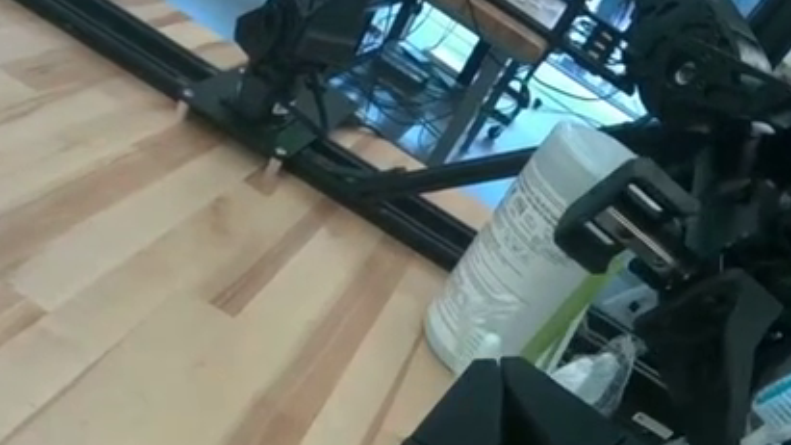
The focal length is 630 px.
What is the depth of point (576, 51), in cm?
191.2
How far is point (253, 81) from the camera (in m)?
0.604
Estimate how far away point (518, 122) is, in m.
3.433
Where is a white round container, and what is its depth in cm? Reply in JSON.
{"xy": [530, 257], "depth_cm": 46.8}
